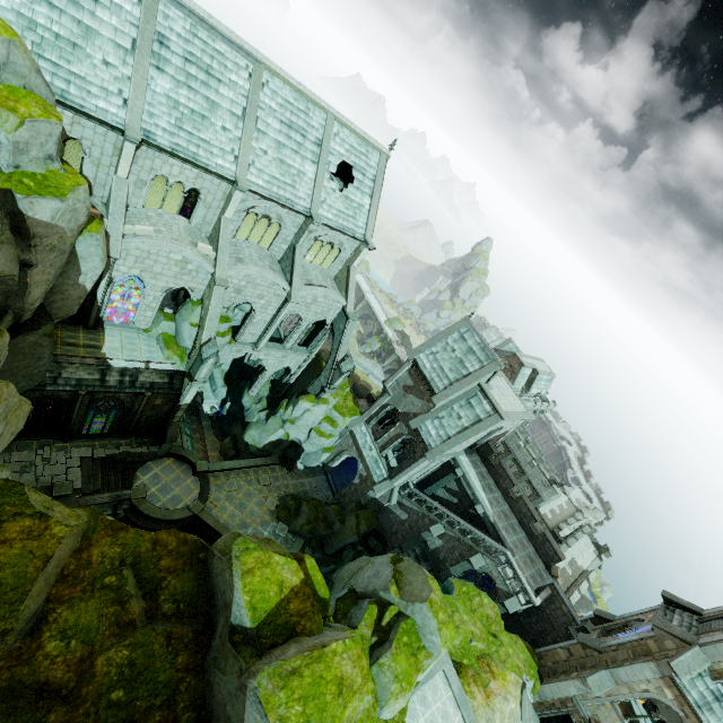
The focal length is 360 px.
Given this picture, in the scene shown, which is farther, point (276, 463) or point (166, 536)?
point (276, 463)

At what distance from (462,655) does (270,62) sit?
37.5 m

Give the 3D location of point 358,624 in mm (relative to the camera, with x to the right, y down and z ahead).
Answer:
(-132, 12238, 16844)

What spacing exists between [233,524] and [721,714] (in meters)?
31.1

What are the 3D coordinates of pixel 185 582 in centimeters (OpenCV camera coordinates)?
(-590, 742, 1215)

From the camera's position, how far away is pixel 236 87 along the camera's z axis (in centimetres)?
2214

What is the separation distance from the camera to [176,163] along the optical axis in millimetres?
21109

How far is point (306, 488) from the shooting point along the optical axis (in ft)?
119

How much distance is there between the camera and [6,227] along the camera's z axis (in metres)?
12.0

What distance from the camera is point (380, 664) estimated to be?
15.7 metres

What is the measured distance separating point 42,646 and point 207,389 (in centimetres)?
3790

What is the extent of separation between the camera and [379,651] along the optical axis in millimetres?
16125

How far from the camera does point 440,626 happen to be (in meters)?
16.9

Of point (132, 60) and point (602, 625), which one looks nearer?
point (132, 60)

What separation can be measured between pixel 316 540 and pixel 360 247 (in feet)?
86.8

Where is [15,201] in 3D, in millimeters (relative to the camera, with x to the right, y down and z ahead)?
(-10933, -5047, 11414)

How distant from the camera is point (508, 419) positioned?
29.0m

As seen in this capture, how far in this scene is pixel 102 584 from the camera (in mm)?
10656

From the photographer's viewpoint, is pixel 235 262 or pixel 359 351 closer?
pixel 235 262

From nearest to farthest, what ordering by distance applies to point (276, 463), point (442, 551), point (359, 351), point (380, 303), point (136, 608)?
point (136, 608)
point (442, 551)
point (276, 463)
point (359, 351)
point (380, 303)

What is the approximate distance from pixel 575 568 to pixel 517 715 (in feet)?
83.1

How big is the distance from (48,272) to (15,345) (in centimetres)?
352

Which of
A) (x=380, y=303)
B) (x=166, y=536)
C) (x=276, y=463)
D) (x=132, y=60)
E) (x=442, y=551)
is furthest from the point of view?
(x=380, y=303)
